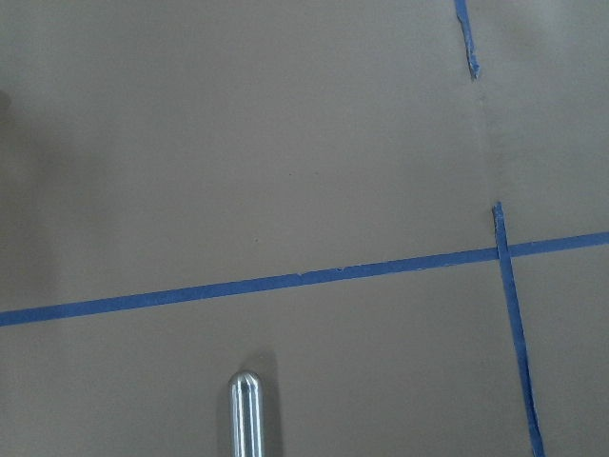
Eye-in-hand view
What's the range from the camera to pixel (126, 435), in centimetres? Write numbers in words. Thirty-two centimetres.
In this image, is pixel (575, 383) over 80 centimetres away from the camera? No.
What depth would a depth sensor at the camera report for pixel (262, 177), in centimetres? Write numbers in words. Thirty-five centimetres.
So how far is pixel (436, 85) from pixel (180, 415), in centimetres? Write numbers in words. Thirty-three centimetres.
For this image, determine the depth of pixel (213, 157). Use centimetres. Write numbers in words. Thirty-four centimetres.
